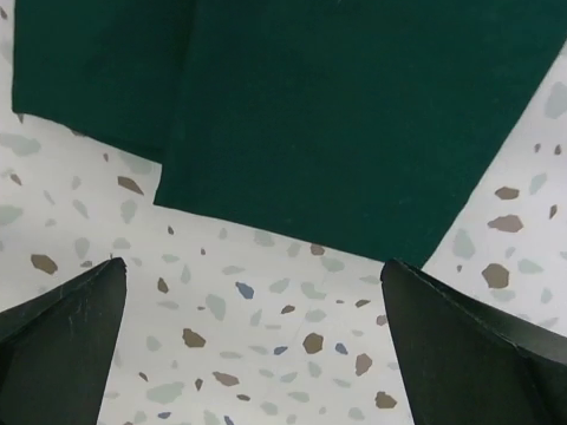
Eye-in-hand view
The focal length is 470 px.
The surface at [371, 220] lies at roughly 26.9 cm from the camera.
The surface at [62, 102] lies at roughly 24.4 cm from the camera.
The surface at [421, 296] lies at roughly 11.4 cm from the camera.
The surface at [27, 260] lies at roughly 30.6 cm from the camera.
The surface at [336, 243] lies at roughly 27.1 cm from the camera.
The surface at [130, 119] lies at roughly 24.3 cm from the camera.
